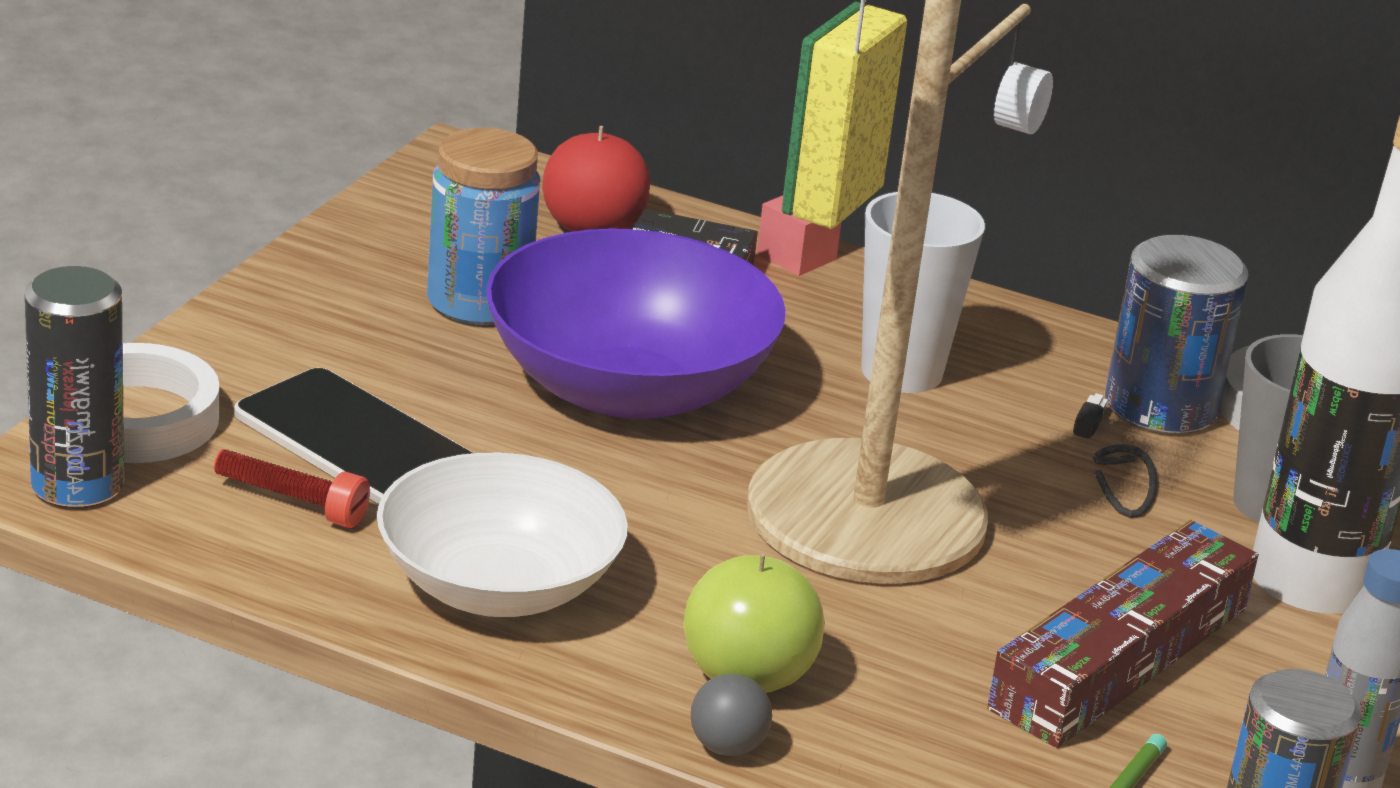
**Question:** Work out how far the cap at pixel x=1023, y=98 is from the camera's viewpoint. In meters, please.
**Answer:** 1.64 m

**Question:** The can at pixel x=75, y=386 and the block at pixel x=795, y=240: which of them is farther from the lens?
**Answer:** the block

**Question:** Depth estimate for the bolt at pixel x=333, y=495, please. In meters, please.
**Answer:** 1.60 m

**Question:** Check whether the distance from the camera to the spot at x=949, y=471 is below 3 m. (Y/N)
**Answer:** Y

